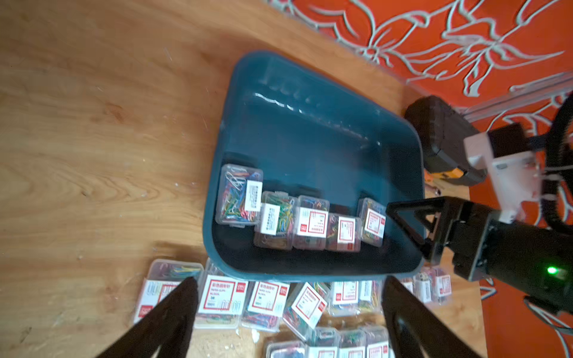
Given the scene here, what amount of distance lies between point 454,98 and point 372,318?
0.638 metres

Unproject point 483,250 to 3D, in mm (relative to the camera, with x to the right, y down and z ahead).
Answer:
(190, 71, 197)

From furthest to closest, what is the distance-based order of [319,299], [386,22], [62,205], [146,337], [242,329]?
[386,22] → [319,299] → [242,329] → [62,205] → [146,337]

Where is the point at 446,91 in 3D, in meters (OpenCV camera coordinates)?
(0.458, -0.225, 0.586)

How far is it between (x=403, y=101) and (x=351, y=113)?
0.807ft

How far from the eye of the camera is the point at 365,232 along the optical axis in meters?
0.337

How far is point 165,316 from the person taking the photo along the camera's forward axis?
2.87 inches

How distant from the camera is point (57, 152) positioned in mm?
199

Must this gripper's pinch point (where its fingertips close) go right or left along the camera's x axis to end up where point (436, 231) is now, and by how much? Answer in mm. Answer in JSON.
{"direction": "right", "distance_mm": 165}

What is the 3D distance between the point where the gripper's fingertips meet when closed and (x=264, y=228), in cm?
16.4

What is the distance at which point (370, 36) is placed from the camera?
439 millimetres

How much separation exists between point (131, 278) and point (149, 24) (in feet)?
0.935

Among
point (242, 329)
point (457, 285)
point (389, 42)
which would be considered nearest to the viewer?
point (242, 329)

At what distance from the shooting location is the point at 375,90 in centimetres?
45.1

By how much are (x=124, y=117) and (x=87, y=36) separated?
0.091 m

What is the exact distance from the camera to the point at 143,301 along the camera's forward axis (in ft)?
0.637

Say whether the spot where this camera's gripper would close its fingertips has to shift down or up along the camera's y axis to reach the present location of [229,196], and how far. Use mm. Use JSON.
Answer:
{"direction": "up", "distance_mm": 24}

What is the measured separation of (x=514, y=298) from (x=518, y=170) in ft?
1.926

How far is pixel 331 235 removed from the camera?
0.301 metres

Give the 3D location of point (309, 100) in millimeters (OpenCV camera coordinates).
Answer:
(31, -108, 318)

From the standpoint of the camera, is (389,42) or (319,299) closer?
(319,299)

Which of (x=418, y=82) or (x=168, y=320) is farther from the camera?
(x=418, y=82)

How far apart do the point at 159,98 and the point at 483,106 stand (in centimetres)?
85.6

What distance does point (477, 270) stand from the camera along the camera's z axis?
0.198m

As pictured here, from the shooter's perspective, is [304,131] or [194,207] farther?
[304,131]

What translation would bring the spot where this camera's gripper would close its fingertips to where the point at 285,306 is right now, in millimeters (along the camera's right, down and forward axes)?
(-5, 112, 166)

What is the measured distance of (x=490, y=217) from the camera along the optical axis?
0.628ft
